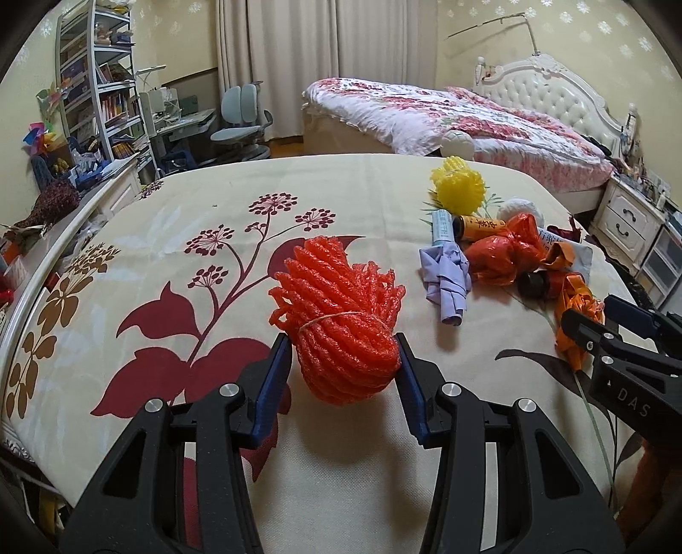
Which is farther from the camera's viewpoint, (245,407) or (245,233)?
(245,233)

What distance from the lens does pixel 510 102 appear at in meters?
1.816

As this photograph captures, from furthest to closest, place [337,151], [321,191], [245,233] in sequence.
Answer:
1. [337,151]
2. [321,191]
3. [245,233]

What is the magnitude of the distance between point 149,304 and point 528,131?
129.6 centimetres

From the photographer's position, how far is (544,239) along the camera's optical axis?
193 mm

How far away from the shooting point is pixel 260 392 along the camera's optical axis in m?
0.075

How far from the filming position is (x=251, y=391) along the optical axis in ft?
0.248

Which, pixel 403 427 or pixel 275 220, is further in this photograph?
pixel 275 220

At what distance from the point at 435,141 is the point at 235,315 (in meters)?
0.673

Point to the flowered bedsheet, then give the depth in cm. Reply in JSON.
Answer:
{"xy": [171, 239], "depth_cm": 24.9}

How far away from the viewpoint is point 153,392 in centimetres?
12.6

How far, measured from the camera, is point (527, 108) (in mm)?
1657

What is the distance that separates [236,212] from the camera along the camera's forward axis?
279 millimetres

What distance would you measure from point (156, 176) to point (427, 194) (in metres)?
1.949

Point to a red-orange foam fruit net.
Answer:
(341, 328)

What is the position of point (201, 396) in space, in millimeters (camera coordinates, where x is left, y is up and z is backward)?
(83, -72, -129)

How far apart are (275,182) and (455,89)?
8.626 feet

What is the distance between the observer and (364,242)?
228mm

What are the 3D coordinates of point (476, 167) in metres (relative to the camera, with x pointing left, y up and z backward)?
(-0.234, 0.188, -0.387)
